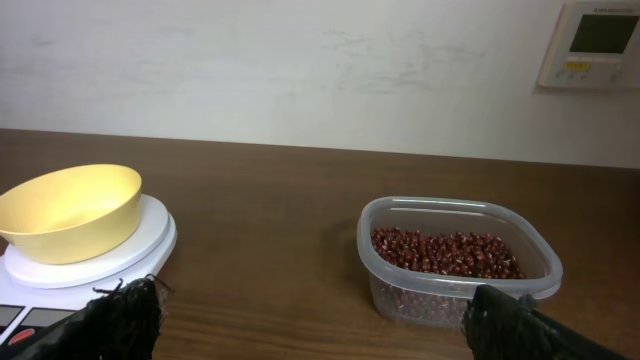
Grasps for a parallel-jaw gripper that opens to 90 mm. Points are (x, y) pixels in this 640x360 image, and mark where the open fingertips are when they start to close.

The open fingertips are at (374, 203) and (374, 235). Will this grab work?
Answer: No

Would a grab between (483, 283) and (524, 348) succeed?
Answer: Yes

